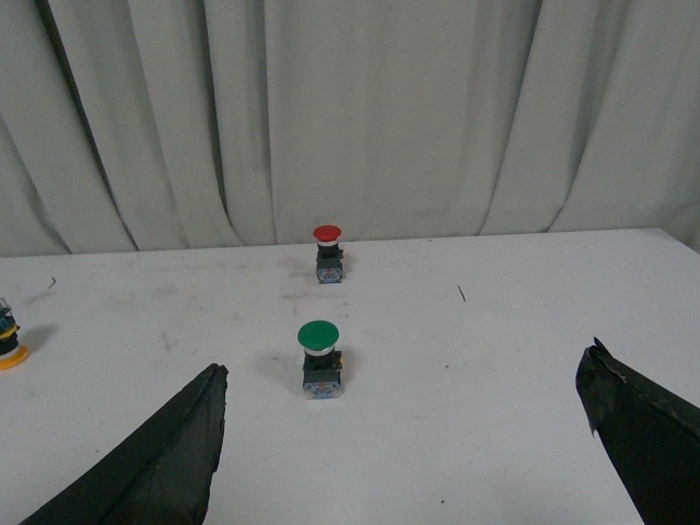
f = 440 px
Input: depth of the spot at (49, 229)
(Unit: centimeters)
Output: 68.7
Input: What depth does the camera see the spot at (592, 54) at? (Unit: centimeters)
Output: 55.8
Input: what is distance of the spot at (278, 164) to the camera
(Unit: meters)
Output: 0.620
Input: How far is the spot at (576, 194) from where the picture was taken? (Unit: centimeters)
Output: 66.4
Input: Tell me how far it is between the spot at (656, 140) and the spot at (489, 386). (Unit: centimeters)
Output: 46.1
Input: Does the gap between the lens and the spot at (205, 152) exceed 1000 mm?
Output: No.
